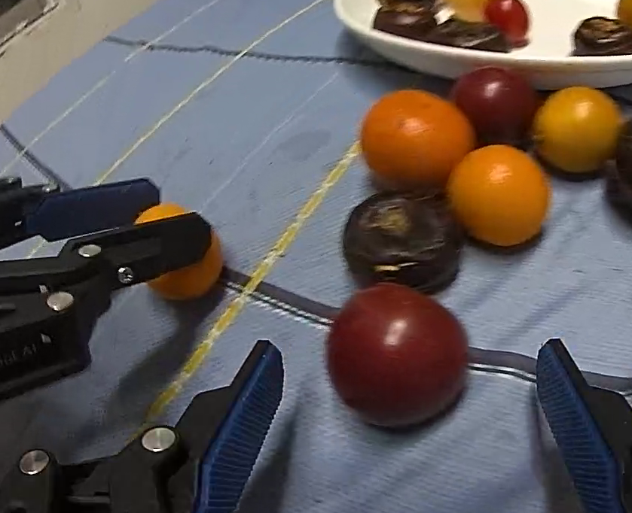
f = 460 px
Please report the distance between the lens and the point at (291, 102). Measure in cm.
26.7cm.

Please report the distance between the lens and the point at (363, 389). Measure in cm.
It's about 11.8cm away.

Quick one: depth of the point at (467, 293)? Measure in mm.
About 155mm.

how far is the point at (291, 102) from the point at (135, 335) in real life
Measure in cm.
I get 16.0cm.

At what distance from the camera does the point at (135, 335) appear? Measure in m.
Roughly 0.185m from the viewpoint.

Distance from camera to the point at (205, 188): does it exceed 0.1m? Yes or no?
yes

